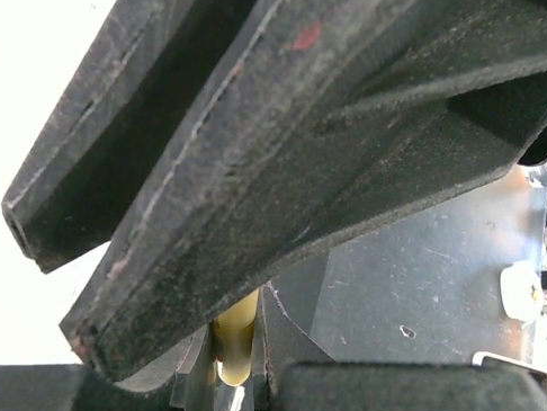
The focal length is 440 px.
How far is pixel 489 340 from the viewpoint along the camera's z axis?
594mm

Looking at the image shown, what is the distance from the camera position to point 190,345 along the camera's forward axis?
0.089m

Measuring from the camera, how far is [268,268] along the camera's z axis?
6.9 cm

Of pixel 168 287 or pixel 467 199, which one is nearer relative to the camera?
pixel 168 287

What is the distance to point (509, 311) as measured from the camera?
61.7 cm

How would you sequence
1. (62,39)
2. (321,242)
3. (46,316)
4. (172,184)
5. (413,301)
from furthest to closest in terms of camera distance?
(413,301)
(62,39)
(46,316)
(321,242)
(172,184)

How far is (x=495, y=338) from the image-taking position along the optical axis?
60.2 cm

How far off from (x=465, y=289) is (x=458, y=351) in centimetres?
8.3

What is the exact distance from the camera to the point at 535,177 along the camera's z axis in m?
0.722

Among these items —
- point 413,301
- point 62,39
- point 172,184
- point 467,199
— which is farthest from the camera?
point 467,199

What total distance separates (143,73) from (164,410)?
0.045 metres

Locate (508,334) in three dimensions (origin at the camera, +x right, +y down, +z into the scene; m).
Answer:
(0.330, 0.182, 0.616)

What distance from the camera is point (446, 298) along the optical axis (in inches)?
22.34

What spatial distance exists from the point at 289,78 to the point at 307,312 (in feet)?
1.418

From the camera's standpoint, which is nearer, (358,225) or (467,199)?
(358,225)

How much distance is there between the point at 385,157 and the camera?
0.256ft

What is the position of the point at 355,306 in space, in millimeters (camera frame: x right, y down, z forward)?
(91, 113, 488)

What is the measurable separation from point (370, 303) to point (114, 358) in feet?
1.545

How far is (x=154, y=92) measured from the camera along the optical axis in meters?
0.053

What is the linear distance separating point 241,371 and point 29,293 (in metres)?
0.277

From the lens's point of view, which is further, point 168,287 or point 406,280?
point 406,280

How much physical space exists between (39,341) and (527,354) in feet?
2.076

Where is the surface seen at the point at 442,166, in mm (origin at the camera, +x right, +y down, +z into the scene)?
(30, -7, 79)
